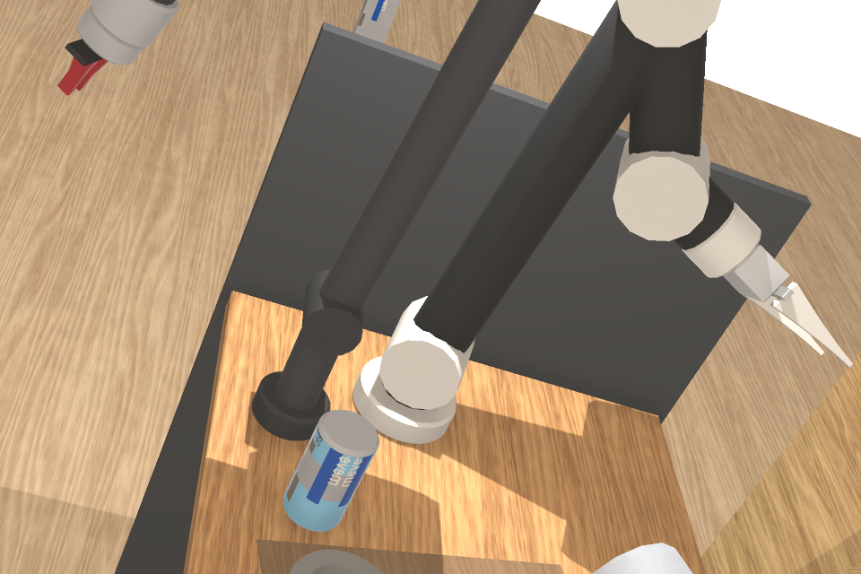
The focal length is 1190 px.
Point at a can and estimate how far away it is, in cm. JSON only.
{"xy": [330, 470], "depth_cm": 119.9}
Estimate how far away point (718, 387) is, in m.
3.525
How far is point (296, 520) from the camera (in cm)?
124.4
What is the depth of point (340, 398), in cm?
143.9
